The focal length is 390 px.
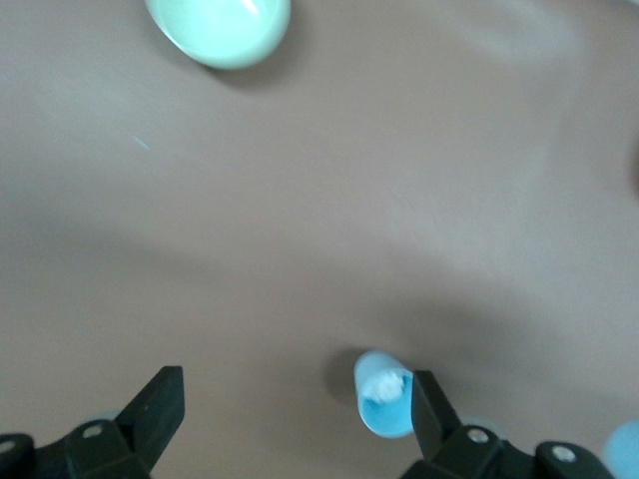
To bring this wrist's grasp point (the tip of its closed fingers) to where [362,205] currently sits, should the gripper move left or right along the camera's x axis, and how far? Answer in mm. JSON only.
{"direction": "right", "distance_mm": 59}

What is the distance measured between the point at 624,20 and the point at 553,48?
95 mm

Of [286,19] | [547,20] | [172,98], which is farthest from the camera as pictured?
[547,20]

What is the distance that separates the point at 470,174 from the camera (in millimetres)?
479

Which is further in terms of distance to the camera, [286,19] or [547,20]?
[547,20]

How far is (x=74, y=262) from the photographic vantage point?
44.6 cm

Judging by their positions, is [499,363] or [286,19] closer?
[286,19]

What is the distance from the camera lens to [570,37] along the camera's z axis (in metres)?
0.471

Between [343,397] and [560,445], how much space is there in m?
0.428

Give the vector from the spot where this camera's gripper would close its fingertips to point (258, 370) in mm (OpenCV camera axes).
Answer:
(-70, 96, 317)

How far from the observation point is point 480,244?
490 millimetres

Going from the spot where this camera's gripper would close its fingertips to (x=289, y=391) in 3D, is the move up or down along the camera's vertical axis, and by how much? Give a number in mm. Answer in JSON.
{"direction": "down", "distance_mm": 125}

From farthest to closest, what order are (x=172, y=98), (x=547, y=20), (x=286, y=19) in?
(x=547, y=20) → (x=172, y=98) → (x=286, y=19)

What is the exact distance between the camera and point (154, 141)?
1.440 feet

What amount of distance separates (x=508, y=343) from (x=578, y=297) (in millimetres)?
113

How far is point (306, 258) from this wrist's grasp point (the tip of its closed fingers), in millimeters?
310

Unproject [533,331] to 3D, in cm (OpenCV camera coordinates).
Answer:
(28.1, 11.7, 51.2)

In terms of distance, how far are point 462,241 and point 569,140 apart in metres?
0.187

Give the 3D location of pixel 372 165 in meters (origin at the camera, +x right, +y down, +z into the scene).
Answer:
(0.061, -0.095, 0.466)

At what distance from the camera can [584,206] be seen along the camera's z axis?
19.61 inches

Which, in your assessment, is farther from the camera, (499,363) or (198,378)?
(499,363)

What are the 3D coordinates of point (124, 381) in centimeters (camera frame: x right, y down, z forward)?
(-24.1, 16.8, 46.7)

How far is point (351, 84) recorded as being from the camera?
0.452 metres

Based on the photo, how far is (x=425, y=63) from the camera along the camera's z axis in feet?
1.502

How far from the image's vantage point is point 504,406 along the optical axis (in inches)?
20.49

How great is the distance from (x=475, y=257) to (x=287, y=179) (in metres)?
0.258

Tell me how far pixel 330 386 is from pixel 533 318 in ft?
0.926
